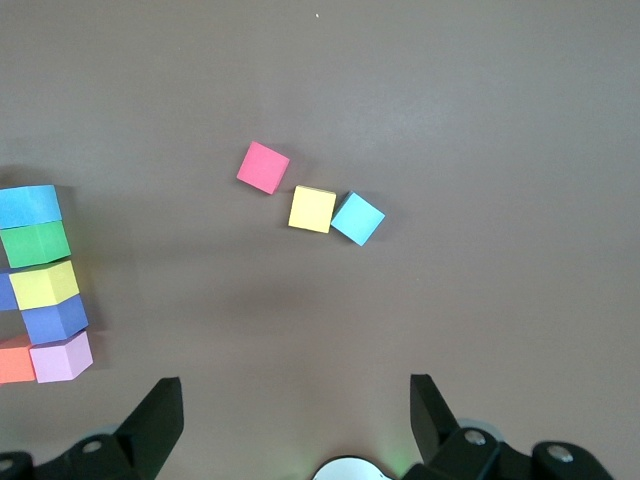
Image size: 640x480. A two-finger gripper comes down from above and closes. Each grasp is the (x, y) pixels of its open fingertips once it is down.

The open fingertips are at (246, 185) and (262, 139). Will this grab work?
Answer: Yes

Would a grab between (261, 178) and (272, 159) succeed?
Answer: No

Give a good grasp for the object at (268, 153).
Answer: [[242, 156], [289, 179]]

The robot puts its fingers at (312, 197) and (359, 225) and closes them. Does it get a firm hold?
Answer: No

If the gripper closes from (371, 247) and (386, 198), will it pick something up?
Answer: No

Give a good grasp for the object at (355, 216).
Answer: [[330, 236], [343, 187]]

